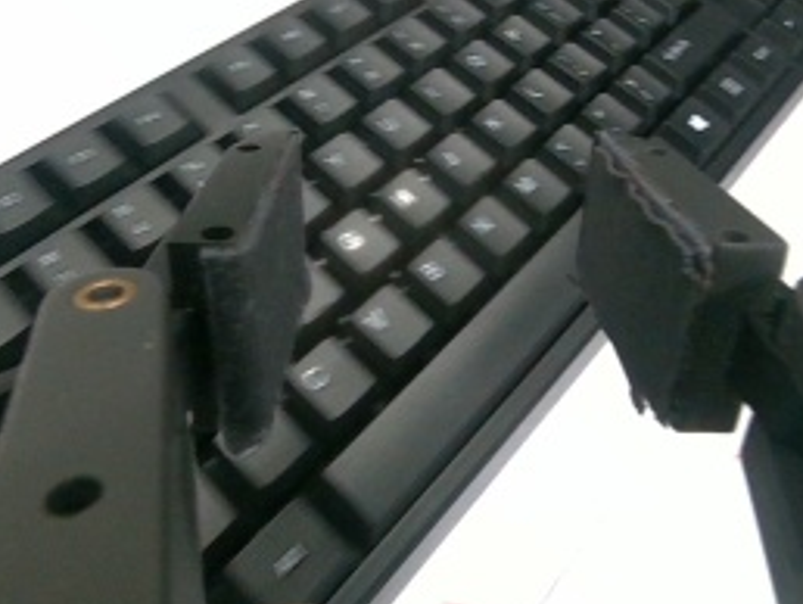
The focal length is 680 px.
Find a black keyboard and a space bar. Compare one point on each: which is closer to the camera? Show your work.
Black keyboard: pixel (630, 4), depth ≈ 22.2 cm
Space bar: pixel (387, 465), depth ≈ 13.4 cm
Compare the depths: 13.4 < 22.2
Closer to the camera: space bar
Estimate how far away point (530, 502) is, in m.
0.152
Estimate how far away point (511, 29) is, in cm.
20.5
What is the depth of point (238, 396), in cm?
8.7
